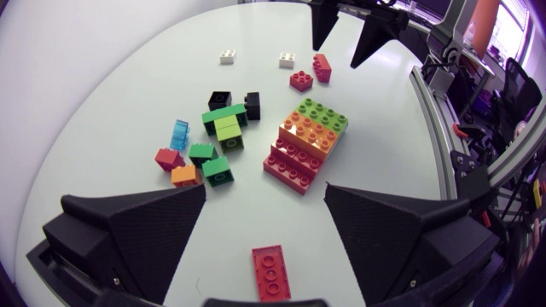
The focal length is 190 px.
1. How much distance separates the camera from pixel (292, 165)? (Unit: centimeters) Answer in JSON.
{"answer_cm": 22.7}
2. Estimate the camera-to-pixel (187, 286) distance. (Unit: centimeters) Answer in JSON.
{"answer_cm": 15.9}
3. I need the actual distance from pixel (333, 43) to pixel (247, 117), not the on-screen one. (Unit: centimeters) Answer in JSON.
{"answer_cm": 37.2}
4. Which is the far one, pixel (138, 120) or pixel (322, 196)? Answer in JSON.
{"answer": "pixel (138, 120)"}
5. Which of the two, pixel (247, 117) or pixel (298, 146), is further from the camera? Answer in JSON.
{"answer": "pixel (247, 117)"}
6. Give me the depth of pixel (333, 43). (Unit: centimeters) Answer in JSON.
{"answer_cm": 47.7}
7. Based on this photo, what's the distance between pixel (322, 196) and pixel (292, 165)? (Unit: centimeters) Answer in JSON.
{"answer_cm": 5.6}
